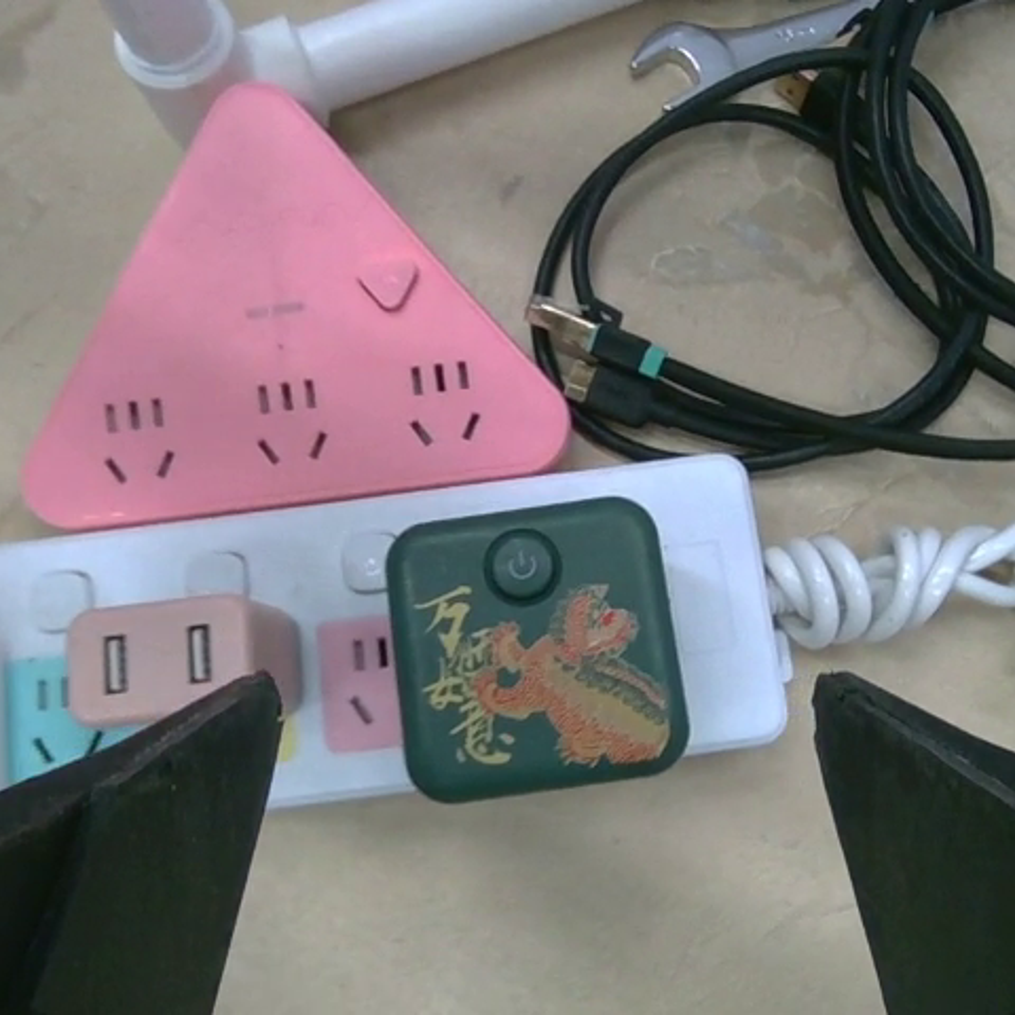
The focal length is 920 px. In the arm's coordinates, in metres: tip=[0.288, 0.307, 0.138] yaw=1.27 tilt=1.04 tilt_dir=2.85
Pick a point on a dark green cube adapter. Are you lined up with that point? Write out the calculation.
Dark green cube adapter: pixel (531, 607)
Spot straight below the gripper: (550, 692)
Error right in the image: about -0.004 m
Error up in the image: about 0.017 m
Image right, in the arm's axes = (cos(yaw), sin(yaw)) = (cos(1.27), sin(1.27)) = (0.296, 0.955)
Image up, in the arm's axes = (-sin(yaw), cos(yaw)) = (-0.955, 0.296)
Move = error right * image right + error up * image up = -0.004 * (0.296, 0.955) + 0.017 * (-0.955, 0.296) = (-0.017, 0.001) m
New position = tip + move = (0.288, 0.307) + (-0.017, 0.001) = (0.271, 0.308) m
Distance to move = sqrt((-0.017)^2 + 0.001^2) = 0.017 m
Lined up (within 0.02 m)? 0.017 < 0.02, so yes
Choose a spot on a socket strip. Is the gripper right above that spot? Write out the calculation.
Socket strip: pixel (301, 555)
Spot straight below the gripper: (550, 692)
Error right in the image: about -0.068 m
Error up in the image: about 0.039 m
Image right, in the arm's axes = (cos(yaw), sin(yaw)) = (cos(1.27), sin(1.27)) = (0.296, 0.955)
Image up, in the arm's axes = (-sin(yaw), cos(yaw)) = (-0.955, 0.296)
Move = error right * image right + error up * image up = -0.068 * (0.296, 0.955) + 0.039 * (-0.955, 0.296) = (-0.057, -0.053) m
New position = tip + move = (0.288, 0.307) + (-0.057, -0.053) = (0.231, 0.254) m
Distance to move = sqrt((-0.057)^2 + (-0.053)^2) = 0.078 m
Lined up (within 0.02 m)? 0.078 >= 0.02, so no
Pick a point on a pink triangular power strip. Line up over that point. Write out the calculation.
Pink triangular power strip: pixel (301, 375)
Spot straight below the gripper: (550, 692)
Error right in the image: about -0.068 m
Error up in the image: about 0.087 m
Image right, in the arm's axes = (cos(yaw), sin(yaw)) = (cos(1.27), sin(1.27)) = (0.296, 0.955)
Image up, in the arm's axes = (-sin(yaw), cos(yaw)) = (-0.955, 0.296)
Move = error right * image right + error up * image up = -0.068 * (0.296, 0.955) + 0.087 * (-0.955, 0.296) = (-0.103, -0.039) m
New position = tip + move = (0.288, 0.307) + (-0.103, -0.039) = (0.185, 0.268) m
Distance to move = sqrt((-0.103)^2 + (-0.039)^2) = 0.110 m
Lined up already (within 0.02 m)? 0.110 >= 0.02, so no
